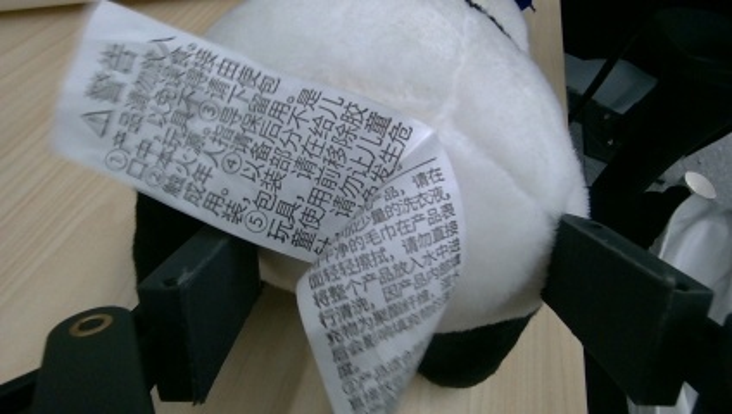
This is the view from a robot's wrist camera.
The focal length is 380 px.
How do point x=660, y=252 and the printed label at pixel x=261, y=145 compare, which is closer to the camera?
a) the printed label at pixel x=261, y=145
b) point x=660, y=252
a
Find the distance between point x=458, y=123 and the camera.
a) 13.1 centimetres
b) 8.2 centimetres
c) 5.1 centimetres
b
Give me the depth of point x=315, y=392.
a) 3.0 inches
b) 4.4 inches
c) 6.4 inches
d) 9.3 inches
c
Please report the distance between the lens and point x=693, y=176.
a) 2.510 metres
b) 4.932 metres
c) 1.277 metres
c
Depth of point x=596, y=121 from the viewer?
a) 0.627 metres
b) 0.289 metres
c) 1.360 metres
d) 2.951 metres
c
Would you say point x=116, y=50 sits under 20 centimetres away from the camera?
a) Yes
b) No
a
